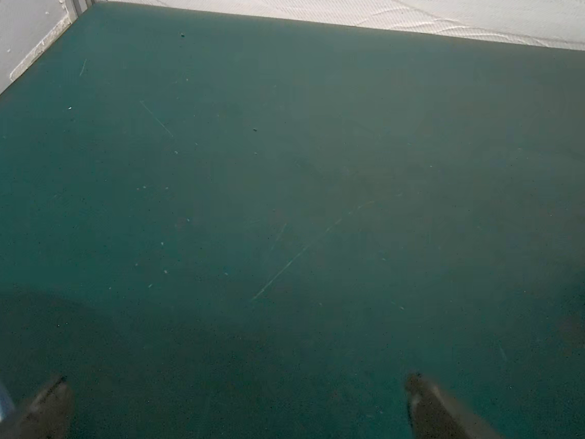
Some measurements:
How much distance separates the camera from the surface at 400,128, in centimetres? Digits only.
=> 29.0
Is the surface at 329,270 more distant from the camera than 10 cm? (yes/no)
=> Yes.
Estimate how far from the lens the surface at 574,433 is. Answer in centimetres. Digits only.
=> 17.7
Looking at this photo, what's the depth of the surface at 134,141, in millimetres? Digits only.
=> 249
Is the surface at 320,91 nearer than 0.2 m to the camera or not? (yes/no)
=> No.
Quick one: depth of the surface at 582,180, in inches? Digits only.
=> 10.8
